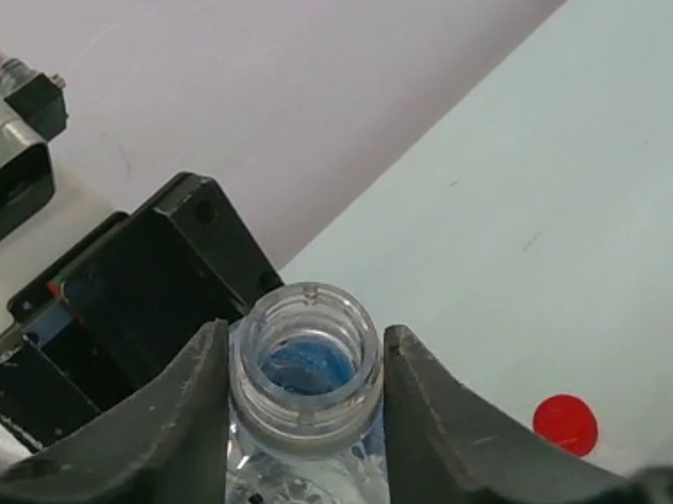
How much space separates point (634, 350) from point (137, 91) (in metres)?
0.545

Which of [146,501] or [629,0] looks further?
[629,0]

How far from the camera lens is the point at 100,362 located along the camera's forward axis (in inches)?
8.55

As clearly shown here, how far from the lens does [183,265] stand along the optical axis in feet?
0.762

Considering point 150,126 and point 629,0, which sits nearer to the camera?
point 150,126

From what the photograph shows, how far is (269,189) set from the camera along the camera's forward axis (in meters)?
0.864

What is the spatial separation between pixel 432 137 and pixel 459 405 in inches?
30.99

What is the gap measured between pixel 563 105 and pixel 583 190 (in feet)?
0.449

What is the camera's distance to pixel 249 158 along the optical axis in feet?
2.735

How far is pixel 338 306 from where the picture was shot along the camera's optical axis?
141 mm

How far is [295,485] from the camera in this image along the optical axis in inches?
5.89

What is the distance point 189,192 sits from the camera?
0.225 m

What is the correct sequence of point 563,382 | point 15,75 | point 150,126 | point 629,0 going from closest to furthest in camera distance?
point 15,75 → point 563,382 → point 150,126 → point 629,0

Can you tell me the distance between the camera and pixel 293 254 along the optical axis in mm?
921

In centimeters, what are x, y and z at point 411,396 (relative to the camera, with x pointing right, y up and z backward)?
(1.1, -2.2, -10.4)

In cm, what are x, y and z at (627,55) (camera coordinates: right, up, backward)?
(32.0, 21.6, -77.2)

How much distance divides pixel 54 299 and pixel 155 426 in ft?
0.472

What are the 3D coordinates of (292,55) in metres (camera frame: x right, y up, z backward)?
(-0.052, 0.227, -0.804)

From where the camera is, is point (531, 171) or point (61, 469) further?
point (531, 171)

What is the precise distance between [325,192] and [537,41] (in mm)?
324

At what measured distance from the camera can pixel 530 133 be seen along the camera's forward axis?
775mm

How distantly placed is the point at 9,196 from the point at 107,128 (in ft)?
1.868

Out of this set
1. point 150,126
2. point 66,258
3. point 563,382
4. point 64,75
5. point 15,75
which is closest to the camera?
point 15,75
